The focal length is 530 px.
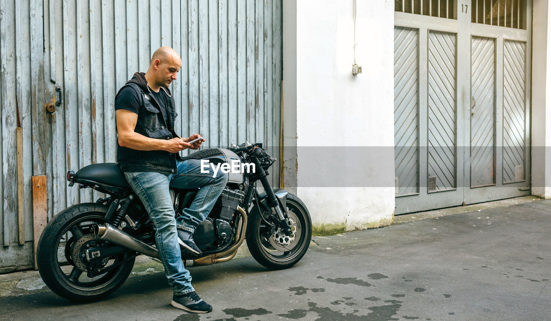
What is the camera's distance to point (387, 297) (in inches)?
165

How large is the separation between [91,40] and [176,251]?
2.35m

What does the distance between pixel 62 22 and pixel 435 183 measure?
545 cm

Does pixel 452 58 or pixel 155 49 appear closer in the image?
pixel 155 49

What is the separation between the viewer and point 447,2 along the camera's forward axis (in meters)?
7.87

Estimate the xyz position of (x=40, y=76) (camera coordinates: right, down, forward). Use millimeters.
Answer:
(-2135, -763, 4881)

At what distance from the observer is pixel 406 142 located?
24.7ft

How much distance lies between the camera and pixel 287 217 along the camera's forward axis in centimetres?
497

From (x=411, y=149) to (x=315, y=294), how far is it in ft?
12.7

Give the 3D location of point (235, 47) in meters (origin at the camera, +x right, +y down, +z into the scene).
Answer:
(-0.45, -1.27, 6.02)

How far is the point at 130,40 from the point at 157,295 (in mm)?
2543

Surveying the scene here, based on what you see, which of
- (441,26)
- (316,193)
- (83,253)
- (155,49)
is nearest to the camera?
(83,253)

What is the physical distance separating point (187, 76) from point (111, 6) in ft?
3.32

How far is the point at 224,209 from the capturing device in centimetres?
455

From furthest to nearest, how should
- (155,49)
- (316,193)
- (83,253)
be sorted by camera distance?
(316,193) > (155,49) > (83,253)

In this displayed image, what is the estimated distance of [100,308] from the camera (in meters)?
3.94

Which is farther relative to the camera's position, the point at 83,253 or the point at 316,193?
the point at 316,193

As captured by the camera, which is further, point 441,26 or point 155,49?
point 441,26

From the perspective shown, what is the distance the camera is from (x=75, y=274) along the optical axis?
401cm

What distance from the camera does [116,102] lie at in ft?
12.7

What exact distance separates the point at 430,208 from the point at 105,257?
5211mm

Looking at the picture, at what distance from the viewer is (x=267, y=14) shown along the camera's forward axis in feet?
20.7

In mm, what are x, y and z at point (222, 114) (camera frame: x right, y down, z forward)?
(-584, -515, 5928)
